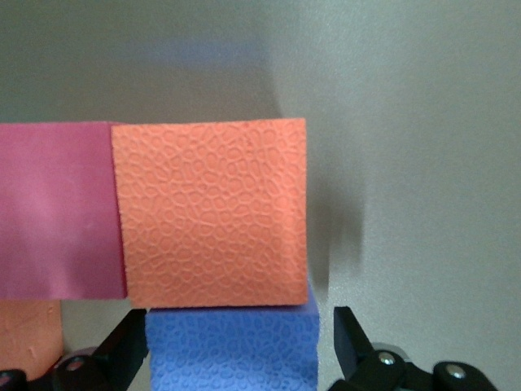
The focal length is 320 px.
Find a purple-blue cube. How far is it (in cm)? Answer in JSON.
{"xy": [232, 348], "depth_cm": 10.7}
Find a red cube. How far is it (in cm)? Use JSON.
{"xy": [57, 210], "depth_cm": 10.0}
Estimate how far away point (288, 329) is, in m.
0.106
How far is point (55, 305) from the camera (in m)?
0.167
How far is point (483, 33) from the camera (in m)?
0.150
